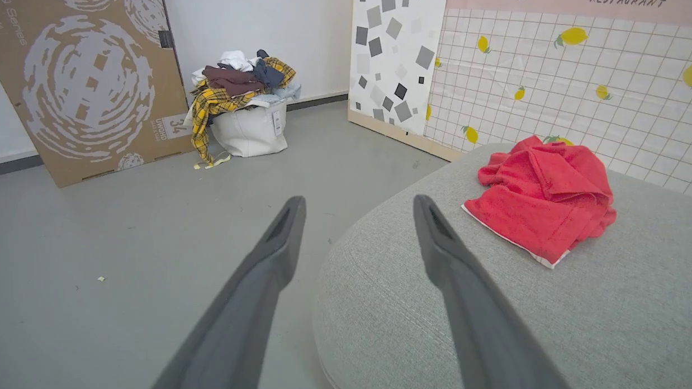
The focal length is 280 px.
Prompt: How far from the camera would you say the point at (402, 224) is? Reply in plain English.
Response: That's 14.1 inches.

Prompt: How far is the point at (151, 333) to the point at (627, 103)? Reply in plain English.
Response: Just about 54.3 inches.

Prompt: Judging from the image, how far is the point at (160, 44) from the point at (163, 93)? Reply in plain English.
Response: They're about 7.3 inches apart.

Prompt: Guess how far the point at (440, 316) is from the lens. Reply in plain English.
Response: About 9.9 inches.

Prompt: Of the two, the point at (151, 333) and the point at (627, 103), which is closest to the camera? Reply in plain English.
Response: The point at (151, 333) is nearer.

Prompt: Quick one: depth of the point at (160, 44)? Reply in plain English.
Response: Roughly 39.7 inches from the viewpoint.

